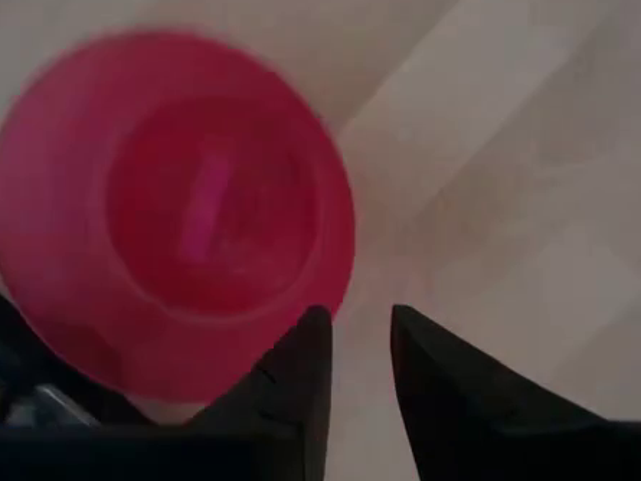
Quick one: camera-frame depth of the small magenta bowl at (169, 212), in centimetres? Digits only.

19.4

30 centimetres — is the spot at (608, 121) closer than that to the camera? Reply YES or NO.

YES.

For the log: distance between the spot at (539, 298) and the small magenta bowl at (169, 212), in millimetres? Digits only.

159

